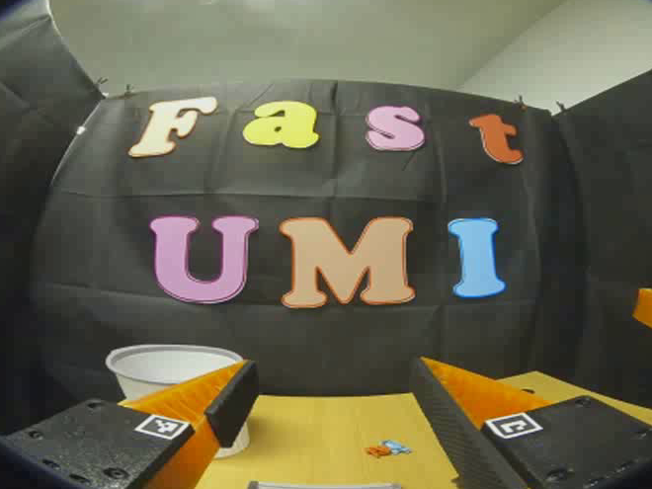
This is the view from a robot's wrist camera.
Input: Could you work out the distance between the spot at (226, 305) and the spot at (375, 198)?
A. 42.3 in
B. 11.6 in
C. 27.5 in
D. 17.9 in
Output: D
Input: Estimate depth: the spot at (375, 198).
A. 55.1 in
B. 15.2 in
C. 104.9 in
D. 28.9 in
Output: D
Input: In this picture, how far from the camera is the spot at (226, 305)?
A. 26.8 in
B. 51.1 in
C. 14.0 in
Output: A
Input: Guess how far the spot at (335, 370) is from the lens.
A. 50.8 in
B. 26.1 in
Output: B
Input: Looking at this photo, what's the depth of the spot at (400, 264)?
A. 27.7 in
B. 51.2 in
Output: A
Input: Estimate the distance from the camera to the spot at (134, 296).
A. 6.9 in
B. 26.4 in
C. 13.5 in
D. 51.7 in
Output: B
